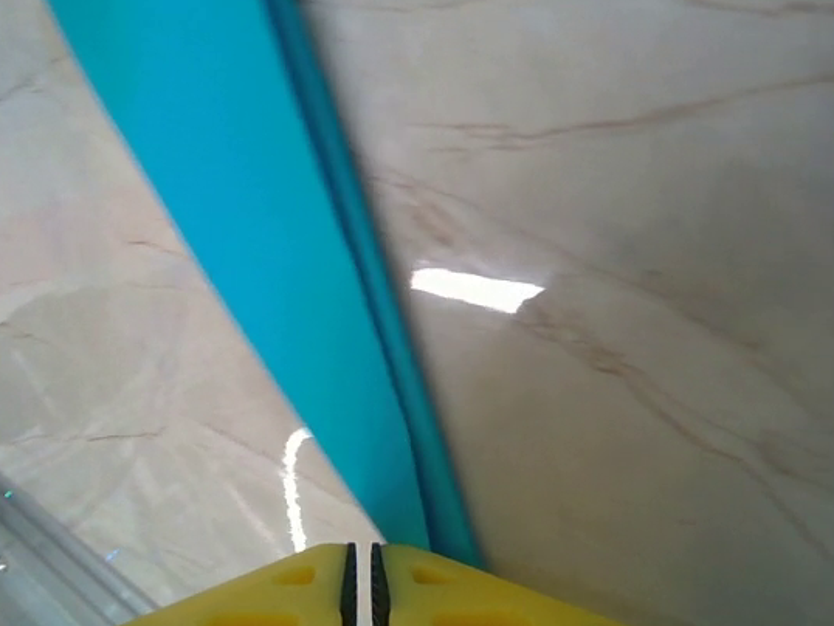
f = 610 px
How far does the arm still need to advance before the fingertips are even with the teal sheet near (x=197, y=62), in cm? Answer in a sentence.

In the gripper's forward direction, the gap from the tips to the teal sheet near (x=197, y=62) measures 2.1 cm.

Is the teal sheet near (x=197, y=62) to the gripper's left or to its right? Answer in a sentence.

Horizontally, the teal sheet near (x=197, y=62) is offset from the gripper to the left.

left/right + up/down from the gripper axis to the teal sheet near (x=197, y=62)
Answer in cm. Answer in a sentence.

The alignment correction needed for the teal sheet near (x=197, y=62) in the tool frame is 2.2 cm left and 7.1 cm up.

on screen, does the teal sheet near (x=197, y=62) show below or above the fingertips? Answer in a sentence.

In the image, the teal sheet near (x=197, y=62) is above the fingertips.

